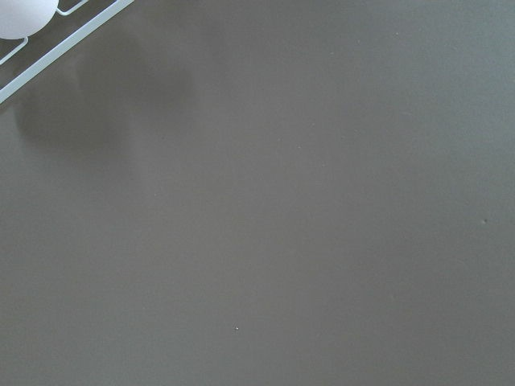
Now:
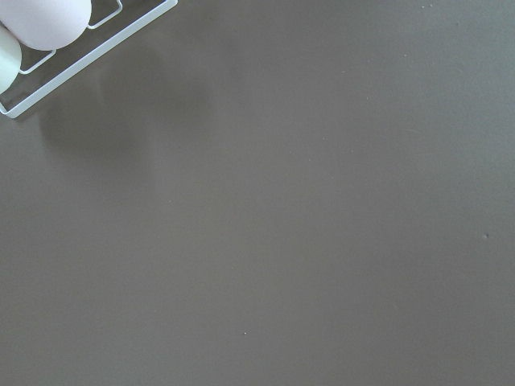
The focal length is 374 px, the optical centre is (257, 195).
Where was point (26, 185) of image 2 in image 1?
[4, 182]
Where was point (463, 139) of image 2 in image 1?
[460, 121]
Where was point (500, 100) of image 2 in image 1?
[497, 78]
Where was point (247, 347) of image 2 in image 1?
[239, 343]
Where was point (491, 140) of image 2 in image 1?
[488, 121]
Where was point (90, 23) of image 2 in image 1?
[62, 9]
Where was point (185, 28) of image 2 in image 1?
[164, 12]
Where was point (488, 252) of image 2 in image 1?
[487, 237]
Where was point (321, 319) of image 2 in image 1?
[315, 312]
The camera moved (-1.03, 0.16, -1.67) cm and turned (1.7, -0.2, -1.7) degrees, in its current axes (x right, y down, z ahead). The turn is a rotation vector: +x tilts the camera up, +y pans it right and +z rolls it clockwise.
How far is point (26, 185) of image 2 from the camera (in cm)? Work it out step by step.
Same point in image 1: (4, 182)
Lens distortion: small
Corrected for the turn = (4, 182) rotated by (-1.7, 0.2, 1.7) degrees = (6, 186)
Disparity in x = 6 − 26 = -20 px
Pixels from centre = 6 − 257 = -251 px
Depth = (focal length × move right − pixels from centre × move ahead) / disparity = (374 × (-1.03) − (-251) × (-1.67)) / (-20) = (-385.22 − 419.17) / (-20) = -804.39 / (-20) = 40.2 cm
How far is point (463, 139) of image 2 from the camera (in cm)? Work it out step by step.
Same point in image 1: (460, 121)
Lens distortion: small
Corrected for the turn = (460, 121) rotated by (-1.7, 0.2, 1.7) degrees = (463, 138)
Disparity in y = 138 − 139 = -1 px, too small to triangulate
Depth ≈ 41.2 cm
